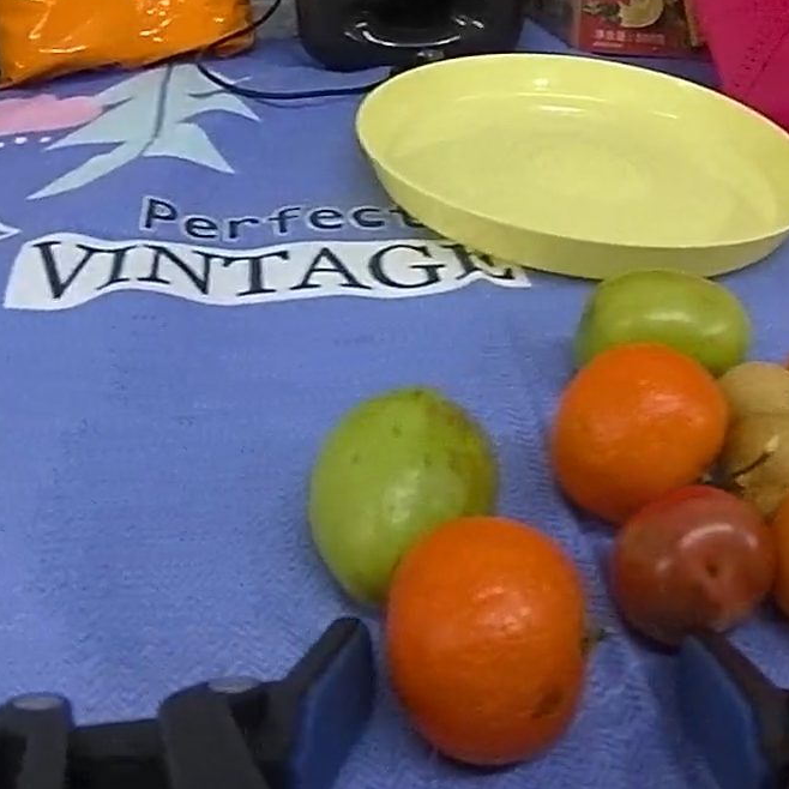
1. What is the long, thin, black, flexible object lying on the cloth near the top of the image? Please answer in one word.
Cable
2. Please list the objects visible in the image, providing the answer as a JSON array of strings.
["yellow round tray", "orange citrus fruits", "green oval fruits", "red round fruit", "light brown fruit", "blue printed cloth", "black cable", "orange plastic bag", "black object", "gripper fingers"]
3. Tell me if the small orange at x=489, y=639 would slide into a 1.9 inches opening without touching the sides. Reply YES or NO.
YES
4. Work out whether the blue cloth at x=16, y=481 or the small orange at x=489, y=639 is the more distant one. Answer in a sentence.
Of the blue cloth at x=16, y=481 and the small orange at x=489, y=639, the one farther from the camera is the blue cloth.
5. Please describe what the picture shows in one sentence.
A gripper is positioned over a blue printed cloth on which several colourful fruits lie near a round, shallow yellow dish.
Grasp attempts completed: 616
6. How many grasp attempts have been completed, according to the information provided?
616 grasp attempts
